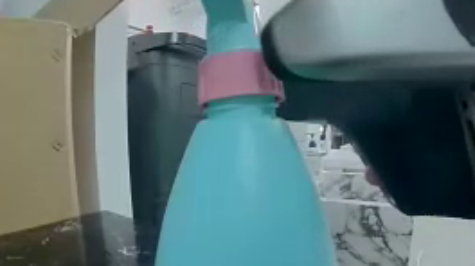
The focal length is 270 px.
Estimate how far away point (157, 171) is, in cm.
89.7
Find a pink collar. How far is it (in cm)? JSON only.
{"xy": [236, 78], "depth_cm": 6.2}
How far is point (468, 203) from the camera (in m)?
0.11
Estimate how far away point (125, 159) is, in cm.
67.5
